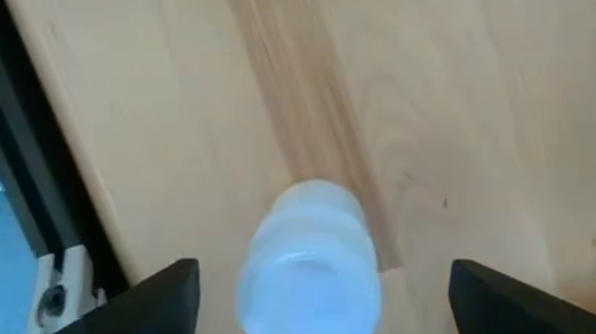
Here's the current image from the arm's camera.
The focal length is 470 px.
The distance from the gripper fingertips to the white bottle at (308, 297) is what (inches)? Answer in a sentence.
The white bottle at (308, 297) sits 0.4 in from the gripper's fingertips.
